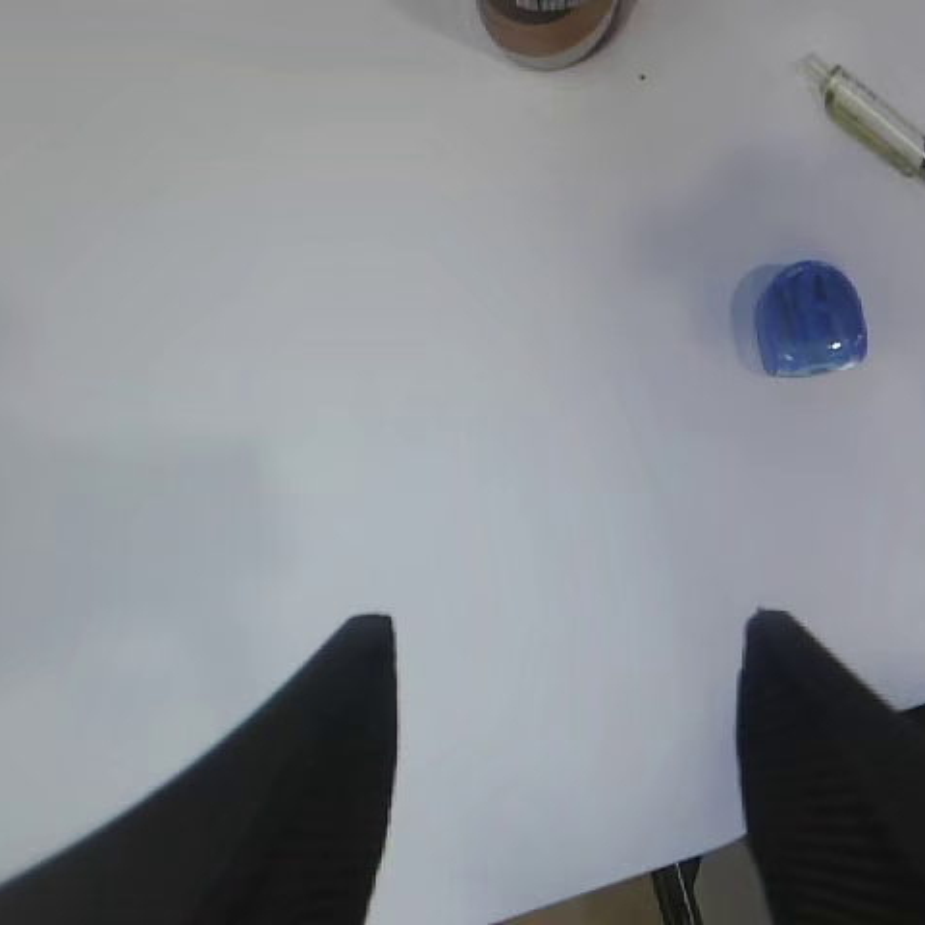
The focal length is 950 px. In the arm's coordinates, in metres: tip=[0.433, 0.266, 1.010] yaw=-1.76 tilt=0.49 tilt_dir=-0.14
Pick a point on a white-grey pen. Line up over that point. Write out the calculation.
White-grey pen: pixel (850, 105)
Spot straight below the gripper: (578, 591)
Error right in the image ≈ 0.102 m
Error up in the image ≈ 0.183 m
Image right, in the arm's axes = (cos(yaw), sin(yaw)) = (cos(-1.76), sin(-1.76)) = (-0.188, -0.982)
Image up, in the arm's axes = (-sin(yaw), cos(yaw)) = (0.982, -0.188)
Move = error right * image right + error up * image up = 0.102 * (-0.188, -0.982) + 0.183 * (0.982, -0.188) = (0.161, -0.135) m
New position = tip + move = (0.433, 0.266) + (0.161, -0.135) = (0.594, 0.131) m
Distance to move = sqrt(0.161^2 + (-0.135)^2) = 0.210 m
Lined up before moving (within 0.02 m)? 0.210 >= 0.02, so no
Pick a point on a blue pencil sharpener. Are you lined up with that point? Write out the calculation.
Blue pencil sharpener: pixel (808, 317)
Spot straight below the gripper: (578, 591)
Error right in the image ≈ 0.083 m
Error up in the image ≈ 0.099 m
Image right, in the arm's axes = (cos(yaw), sin(yaw)) = (cos(-1.76), sin(-1.76)) = (-0.188, -0.982)
Image up, in the arm's axes = (-sin(yaw), cos(yaw)) = (0.982, -0.188)
Move = error right * image right + error up * image up = 0.083 * (-0.188, -0.982) + 0.099 * (0.982, -0.188) = (0.082, -0.100) m
New position = tip + move = (0.433, 0.266) + (0.082, -0.100) = (0.515, 0.166) m
Distance to move = sqrt(0.082^2 + (-0.100)^2) = 0.129 m
Lined up (within 0.02 m)? 0.129 >= 0.02, so no
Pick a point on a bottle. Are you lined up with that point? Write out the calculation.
Bottle: pixel (542, 33)
Spot straight below the gripper: (578, 591)
Error right in the image ≈ -0.013 m
Error up in the image ≈ 0.199 m
Image right, in the arm's axes = (cos(yaw), sin(yaw)) = (cos(-1.76), sin(-1.76)) = (-0.188, -0.982)
Image up, in the arm's axes = (-sin(yaw), cos(yaw)) = (0.982, -0.188)
Move = error right * image right + error up * image up = -0.013 * (-0.188, -0.982) + 0.199 * (0.982, -0.188) = (0.198, -0.025) m
New position = tip + move = (0.433, 0.266) + (0.198, -0.025) = (0.631, 0.241) m
Distance to move = sqrt(0.198^2 + (-0.025)^2) = 0.200 m
Lined up (within 0.02 m)? 0.200 >= 0.02, so no
